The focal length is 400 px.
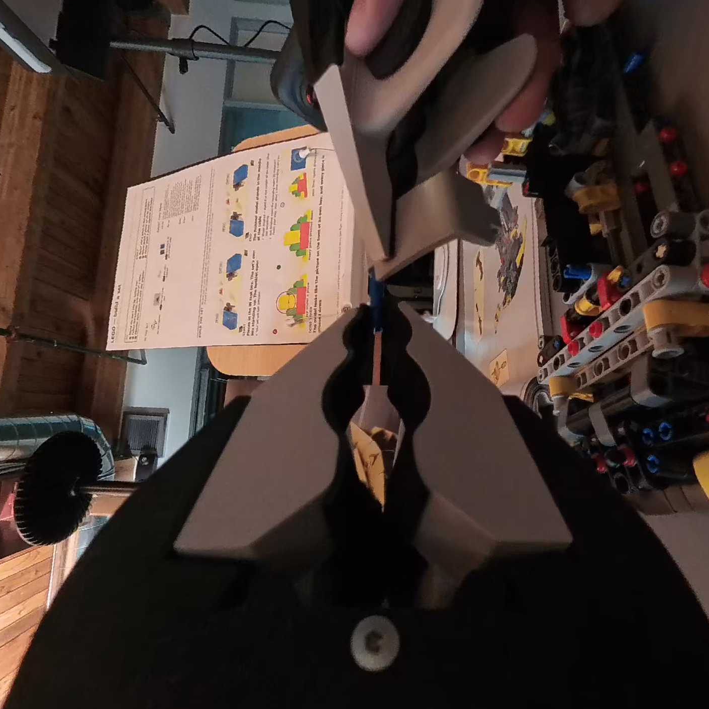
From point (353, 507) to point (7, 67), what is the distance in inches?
171.41

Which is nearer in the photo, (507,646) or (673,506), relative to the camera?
(507,646)

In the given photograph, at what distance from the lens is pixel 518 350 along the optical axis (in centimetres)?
27.1

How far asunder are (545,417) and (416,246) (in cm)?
15.0

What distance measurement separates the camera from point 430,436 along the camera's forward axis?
3.27 inches

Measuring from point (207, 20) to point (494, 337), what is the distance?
5.828 meters

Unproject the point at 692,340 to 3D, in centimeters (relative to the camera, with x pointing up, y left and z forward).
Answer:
(0.4, -10.9, 12.3)

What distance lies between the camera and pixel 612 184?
0.527 ft

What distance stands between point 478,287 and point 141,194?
1.972 ft

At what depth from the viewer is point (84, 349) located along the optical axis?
3.188 metres

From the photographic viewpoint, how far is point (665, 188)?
13.2 cm

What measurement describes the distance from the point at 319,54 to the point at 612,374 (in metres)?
0.153

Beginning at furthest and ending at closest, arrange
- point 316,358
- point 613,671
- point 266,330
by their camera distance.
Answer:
1. point 266,330
2. point 316,358
3. point 613,671

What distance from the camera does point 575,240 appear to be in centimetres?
16.1

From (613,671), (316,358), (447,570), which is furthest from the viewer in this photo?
(316,358)

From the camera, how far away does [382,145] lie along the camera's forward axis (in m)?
0.136

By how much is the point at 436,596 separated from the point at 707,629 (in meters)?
0.048

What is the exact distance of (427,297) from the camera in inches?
63.67

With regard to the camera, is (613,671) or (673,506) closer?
(613,671)

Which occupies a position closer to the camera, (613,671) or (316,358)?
(613,671)

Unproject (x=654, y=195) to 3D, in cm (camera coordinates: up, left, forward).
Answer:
(5.6, -10.7, 13.8)

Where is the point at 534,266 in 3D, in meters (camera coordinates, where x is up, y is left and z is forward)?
(0.056, -0.116, 0.252)

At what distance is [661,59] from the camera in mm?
151
